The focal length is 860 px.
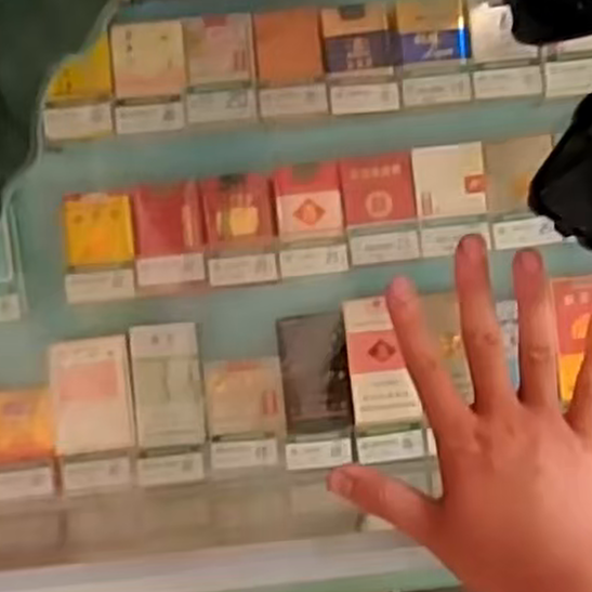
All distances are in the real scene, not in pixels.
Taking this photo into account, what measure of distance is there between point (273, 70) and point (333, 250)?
0.492 feet

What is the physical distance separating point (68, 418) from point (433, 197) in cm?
34.6

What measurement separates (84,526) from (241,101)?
36.5 centimetres

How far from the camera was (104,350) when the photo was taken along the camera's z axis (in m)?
0.72

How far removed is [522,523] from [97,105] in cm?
47.3

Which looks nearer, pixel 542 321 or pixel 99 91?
pixel 542 321

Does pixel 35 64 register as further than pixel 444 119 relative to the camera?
No

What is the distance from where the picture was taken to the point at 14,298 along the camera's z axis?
726 mm

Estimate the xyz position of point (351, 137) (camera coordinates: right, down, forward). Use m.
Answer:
(0.044, -0.125, 0.684)

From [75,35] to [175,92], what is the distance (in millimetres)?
248

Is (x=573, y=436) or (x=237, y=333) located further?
(x=237, y=333)

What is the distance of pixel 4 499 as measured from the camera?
0.72m

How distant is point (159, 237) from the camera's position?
699 mm

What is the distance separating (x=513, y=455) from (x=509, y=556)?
0.05 metres

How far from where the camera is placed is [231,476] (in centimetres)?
71.1

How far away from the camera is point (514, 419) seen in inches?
16.29

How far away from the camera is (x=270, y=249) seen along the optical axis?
69.0 centimetres

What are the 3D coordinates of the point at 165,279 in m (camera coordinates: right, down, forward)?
(-0.103, -0.013, 0.695)

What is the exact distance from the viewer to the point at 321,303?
70.9 centimetres

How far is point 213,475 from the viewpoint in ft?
2.34

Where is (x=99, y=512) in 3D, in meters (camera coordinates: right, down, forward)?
(-0.159, 0.176, 0.715)
